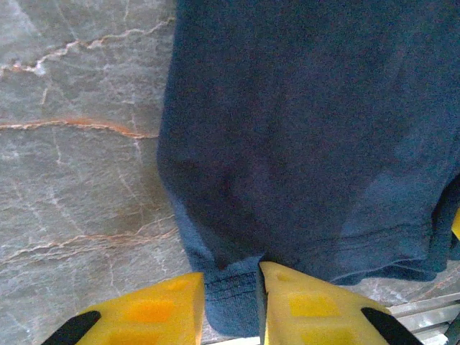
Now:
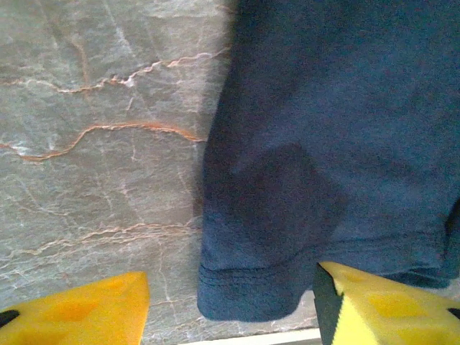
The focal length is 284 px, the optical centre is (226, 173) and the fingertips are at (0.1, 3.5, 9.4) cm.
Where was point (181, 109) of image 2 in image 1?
[113, 101]
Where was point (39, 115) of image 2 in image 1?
out of view
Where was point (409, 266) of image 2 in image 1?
[393, 259]
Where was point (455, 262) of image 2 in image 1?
[441, 253]
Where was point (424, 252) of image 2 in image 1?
[409, 244]
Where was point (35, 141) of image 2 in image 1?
out of view
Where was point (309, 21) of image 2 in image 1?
out of view
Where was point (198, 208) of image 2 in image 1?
[149, 214]
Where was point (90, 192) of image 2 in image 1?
[10, 205]
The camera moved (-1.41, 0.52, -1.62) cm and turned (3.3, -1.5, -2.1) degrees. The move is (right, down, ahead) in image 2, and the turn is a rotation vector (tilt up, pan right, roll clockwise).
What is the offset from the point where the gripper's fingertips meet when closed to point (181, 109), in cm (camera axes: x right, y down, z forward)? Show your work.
In image 1: (113, 101)
Lens distortion: small
Corrected for the turn = (113, 101) rotated by (-3.3, 1.5, 2.1) degrees = (125, 115)
Shift in x = 125 - 181 = -56 px
Pixels from centre = 125 - 226 = -101 px
Depth = (focal length * move right - pixels from centre * move ahead) / shift = (284 * (-1.41) - (-101) * (-1.62)) / (-56) = (-400.44 - 163.62) / (-56) = -564.06 / (-56) = 10.1 cm
Right of the camera = (x - centre x) * depth / focal length = (181 - 226) * 10.1 / 284 = -1.6 cm
Down from the camera = (y - centre y) * depth / focal length = (109 - 173) * 10.1 / 284 = -2.3 cm
Offset = (right, down, depth) - fingertips = (-1.6, -2.3, 10.1) - (0.1, 3.5, 9.4) = (-1.7, -5.8, 0.7) cm
Would closing now pinch that exact spot? no
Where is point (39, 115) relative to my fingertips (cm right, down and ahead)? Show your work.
In image 1: out of view, so can't triangulate
Depth: about 8.6 cm
Right of the camera = (x - centre x) * depth / focal length = (39 - 226) * 8.6 / 284 = -5.7 cm
Down from the camera = (y - centre y) * depth / focal length = (115 - 173) * 8.6 / 284 = -1.8 cm
Offset = (right, down, depth) - fingertips = (-5.7, -1.8, 8.6) - (0.1, 3.5, 9.4) = (-5.8, -5.3, -0.8) cm
Would closing now pinch that exact spot? no
